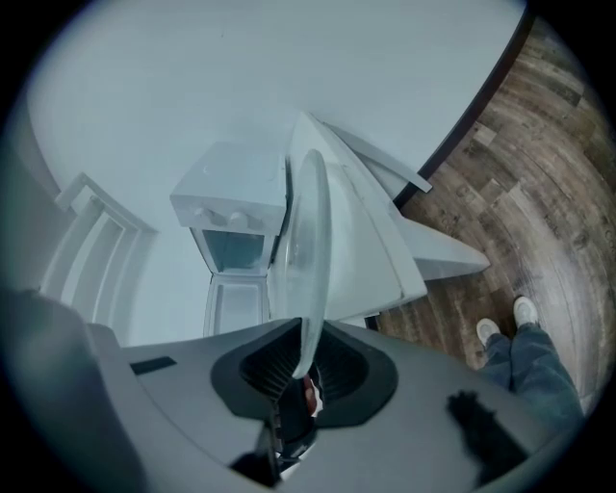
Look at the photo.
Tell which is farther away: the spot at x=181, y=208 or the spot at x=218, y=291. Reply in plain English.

Of the spot at x=181, y=208 and the spot at x=218, y=291, the more remote from the camera is the spot at x=218, y=291.

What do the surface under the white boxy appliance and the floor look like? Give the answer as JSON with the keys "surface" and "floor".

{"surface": "smooth and pale, close to white", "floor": "brown and grey wood-patterned planks"}

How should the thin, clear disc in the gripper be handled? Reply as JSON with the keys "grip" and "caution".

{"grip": "hold it steadily by its rim without squeezing hard", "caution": "it may be breakable, so move slowly and avoid knocking it against the white objects nearby"}

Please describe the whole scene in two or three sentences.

A dark-tipped gripper holds a thin, clear disc edge-on above a pale surface with several white objects on it. One of them is a boxy appliance with knobs and an open door, and a slatted white object stands off to the left. On the right, a person's legs and light shoes can be seen on a wood-patterned floor.

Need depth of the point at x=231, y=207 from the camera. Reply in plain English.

The distance from the camera to the point at x=231, y=207 comes out to 26 cm.

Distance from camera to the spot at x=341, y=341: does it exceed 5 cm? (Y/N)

Y

